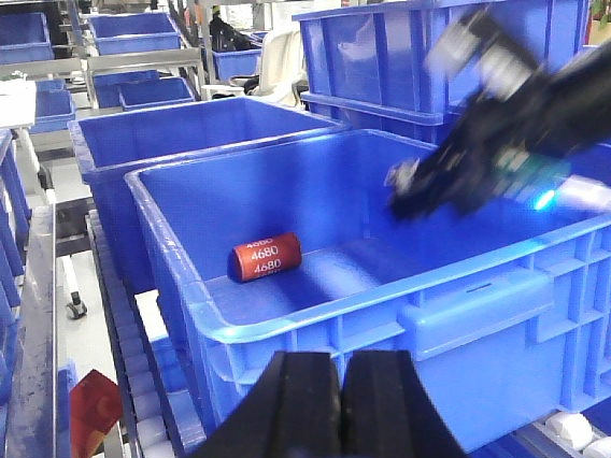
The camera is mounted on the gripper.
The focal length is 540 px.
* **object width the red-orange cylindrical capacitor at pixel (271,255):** 4.5cm
